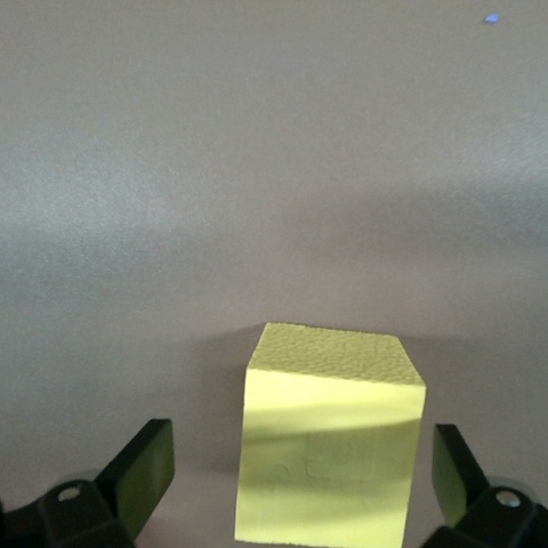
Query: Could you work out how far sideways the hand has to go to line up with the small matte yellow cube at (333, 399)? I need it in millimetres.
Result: right by 11 millimeters
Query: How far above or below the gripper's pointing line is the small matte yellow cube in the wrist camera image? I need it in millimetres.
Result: up by 25 millimeters
